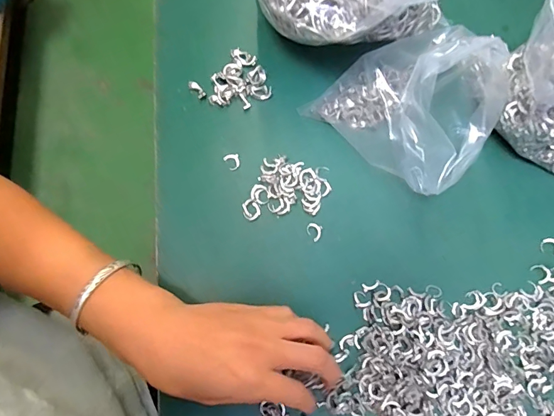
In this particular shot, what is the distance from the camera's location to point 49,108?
1.14 meters

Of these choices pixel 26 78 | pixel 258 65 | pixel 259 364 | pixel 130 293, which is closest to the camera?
pixel 259 364

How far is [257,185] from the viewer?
0.34 m

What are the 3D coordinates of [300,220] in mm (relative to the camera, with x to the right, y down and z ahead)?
(19, 11, 333)

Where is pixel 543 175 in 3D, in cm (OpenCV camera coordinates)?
(22.3, -2.8, 34.0)

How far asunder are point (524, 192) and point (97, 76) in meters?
1.10

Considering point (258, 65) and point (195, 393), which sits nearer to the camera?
point (195, 393)

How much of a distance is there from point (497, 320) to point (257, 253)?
193 mm

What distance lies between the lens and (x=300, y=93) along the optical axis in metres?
0.36

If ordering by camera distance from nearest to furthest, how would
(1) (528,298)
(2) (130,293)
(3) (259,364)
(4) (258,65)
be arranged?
(3) (259,364) → (2) (130,293) → (1) (528,298) → (4) (258,65)

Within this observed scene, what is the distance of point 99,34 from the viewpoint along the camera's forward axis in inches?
45.11

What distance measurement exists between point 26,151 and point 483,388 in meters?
1.25

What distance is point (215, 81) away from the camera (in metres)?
0.36

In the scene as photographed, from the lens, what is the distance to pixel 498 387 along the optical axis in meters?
0.30

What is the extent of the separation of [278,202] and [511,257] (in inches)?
7.62

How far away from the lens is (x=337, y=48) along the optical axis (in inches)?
14.11

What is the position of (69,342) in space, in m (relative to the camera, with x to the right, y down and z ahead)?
(-0.183, 0.119, 0.358)

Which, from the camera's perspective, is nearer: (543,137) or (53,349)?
(543,137)

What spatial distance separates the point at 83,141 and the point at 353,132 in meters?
0.98

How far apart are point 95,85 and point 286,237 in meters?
0.99

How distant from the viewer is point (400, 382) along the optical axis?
0.30 m

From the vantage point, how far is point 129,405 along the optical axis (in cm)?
38.7
